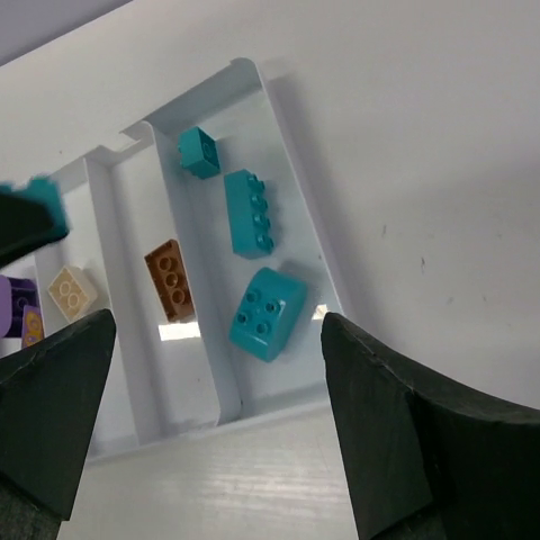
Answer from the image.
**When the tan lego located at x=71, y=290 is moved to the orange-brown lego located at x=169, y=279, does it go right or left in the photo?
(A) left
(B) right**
B

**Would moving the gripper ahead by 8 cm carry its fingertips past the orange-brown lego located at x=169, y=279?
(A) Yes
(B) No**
B

